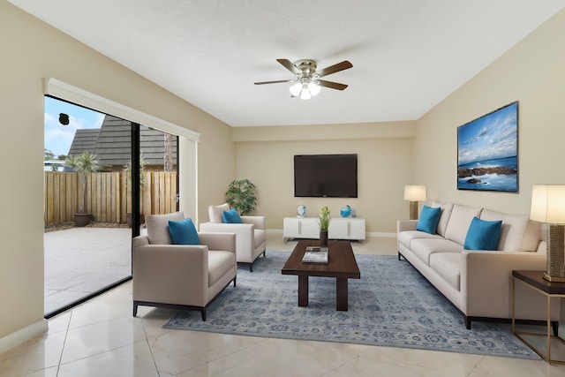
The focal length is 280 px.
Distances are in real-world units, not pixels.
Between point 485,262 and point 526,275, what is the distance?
26 cm

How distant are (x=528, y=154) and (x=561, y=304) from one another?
1.36m

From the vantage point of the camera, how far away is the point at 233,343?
7.19ft

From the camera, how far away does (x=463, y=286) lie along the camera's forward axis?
7.80ft

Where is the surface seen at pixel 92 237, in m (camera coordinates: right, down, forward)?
(-2.45, 0.64, 3.61)

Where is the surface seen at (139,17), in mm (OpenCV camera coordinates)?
(-1167, -1402, 2297)

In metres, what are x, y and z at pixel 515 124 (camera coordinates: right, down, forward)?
(2.40, -0.66, 2.89)

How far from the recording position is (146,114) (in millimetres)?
3602

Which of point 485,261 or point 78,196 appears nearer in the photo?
point 485,261

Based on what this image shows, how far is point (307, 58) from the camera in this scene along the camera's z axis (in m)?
3.09

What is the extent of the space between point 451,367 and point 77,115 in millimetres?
4051

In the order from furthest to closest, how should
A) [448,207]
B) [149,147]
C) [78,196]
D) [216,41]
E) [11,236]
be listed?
1. [149,147]
2. [448,207]
3. [78,196]
4. [216,41]
5. [11,236]

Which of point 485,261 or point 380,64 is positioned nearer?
point 485,261

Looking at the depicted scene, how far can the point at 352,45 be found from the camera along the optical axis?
2795 millimetres

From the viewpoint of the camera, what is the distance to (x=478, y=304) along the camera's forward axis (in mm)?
2338

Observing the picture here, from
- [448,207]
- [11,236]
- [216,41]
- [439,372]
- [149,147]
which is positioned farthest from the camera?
[149,147]

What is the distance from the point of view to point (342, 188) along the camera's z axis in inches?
257

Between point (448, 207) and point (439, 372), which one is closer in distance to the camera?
point (439, 372)

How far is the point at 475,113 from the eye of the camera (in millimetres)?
3664

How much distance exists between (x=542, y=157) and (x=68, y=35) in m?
4.50

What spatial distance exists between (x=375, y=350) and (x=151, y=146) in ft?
16.4

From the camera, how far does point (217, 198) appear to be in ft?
19.1

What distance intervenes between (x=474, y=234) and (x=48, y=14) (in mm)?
4338
